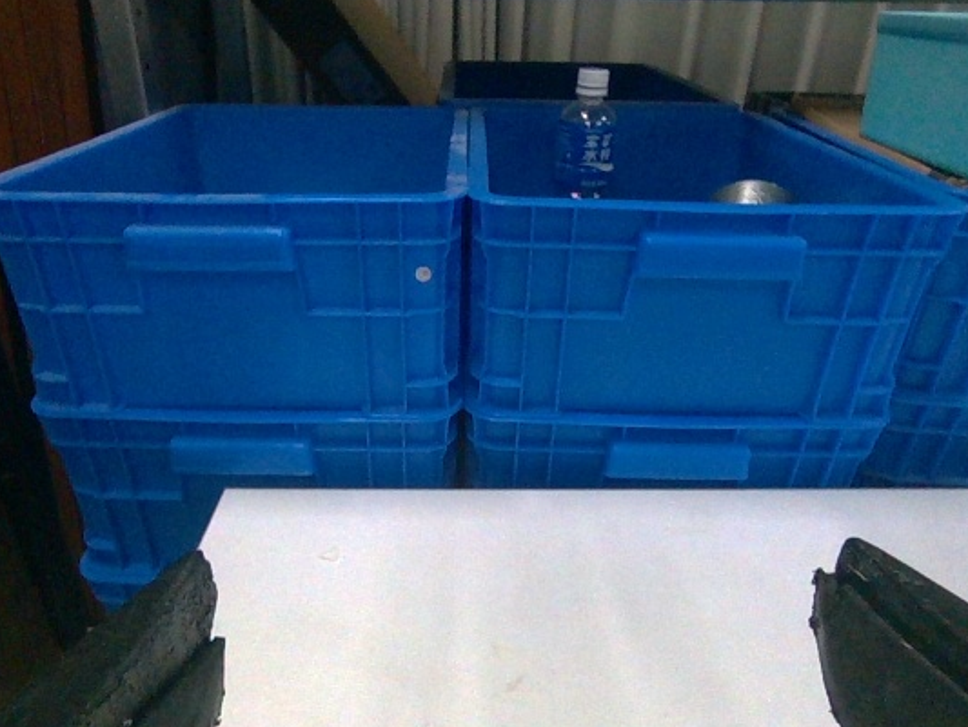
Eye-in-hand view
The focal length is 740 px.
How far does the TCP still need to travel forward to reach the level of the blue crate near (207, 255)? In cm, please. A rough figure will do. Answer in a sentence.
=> Depth-wise, along the approach, the blue crate near (207, 255) lies in front of the fingers by 36 cm.
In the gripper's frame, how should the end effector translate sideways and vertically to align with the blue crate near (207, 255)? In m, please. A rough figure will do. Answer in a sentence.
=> To line the gripper up with the blue crate near (207, 255) in its own frame, it should move 0.16 m left and 0.08 m down.
